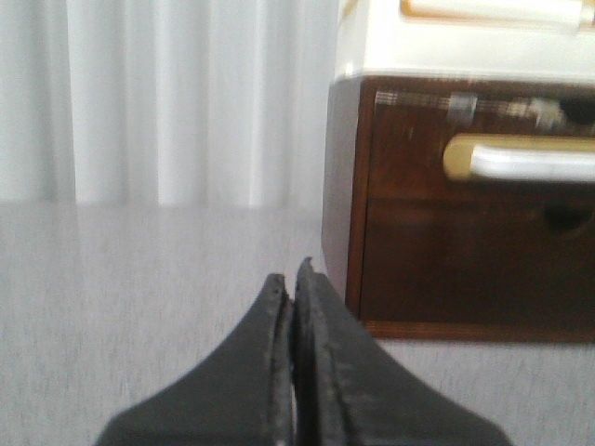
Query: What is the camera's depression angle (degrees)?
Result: 16 deg.
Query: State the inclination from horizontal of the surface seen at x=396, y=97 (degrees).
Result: 88 deg.
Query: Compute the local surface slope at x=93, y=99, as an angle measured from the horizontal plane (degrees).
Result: 87 deg.
